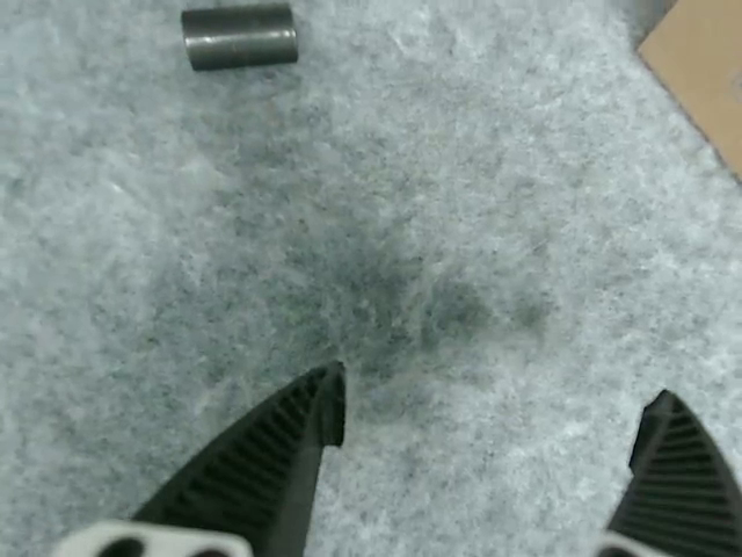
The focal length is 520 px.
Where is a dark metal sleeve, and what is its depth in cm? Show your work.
Location: (238, 35)
Endpoints: (185, 41), (295, 32)
Size in the image = √((295 - 185)² + (41 - 32)²) = 110 px
Physical size ≈ 3.3 cm
Distance = focal length · physical size / size in the image = 520 · 3.3 / 110 = 15.6 cm
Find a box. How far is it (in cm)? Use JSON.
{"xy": [691, 51], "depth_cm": 17.8}
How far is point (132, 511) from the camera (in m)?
0.138
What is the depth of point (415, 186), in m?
0.171
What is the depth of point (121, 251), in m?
0.153
